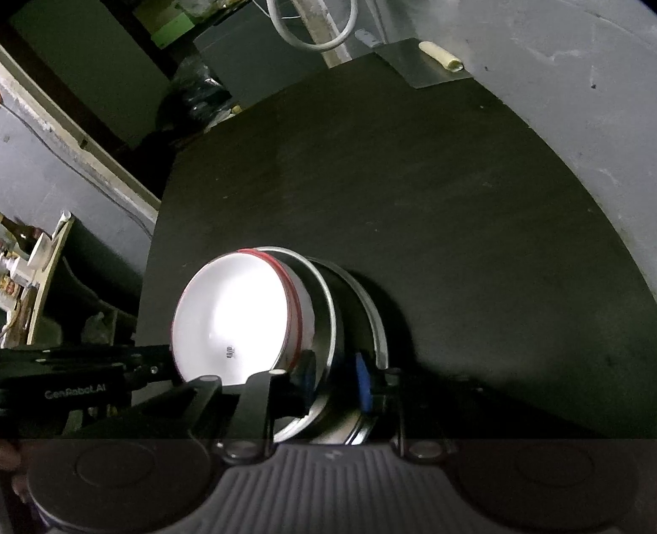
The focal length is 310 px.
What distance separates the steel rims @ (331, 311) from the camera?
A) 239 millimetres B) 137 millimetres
B) 137 millimetres

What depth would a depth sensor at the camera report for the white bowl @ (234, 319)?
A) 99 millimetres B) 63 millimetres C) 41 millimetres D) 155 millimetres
D) 155 millimetres

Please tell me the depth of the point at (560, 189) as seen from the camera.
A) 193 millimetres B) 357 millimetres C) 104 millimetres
A) 193 millimetres

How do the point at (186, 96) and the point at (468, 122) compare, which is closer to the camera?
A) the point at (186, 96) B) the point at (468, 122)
B) the point at (468, 122)

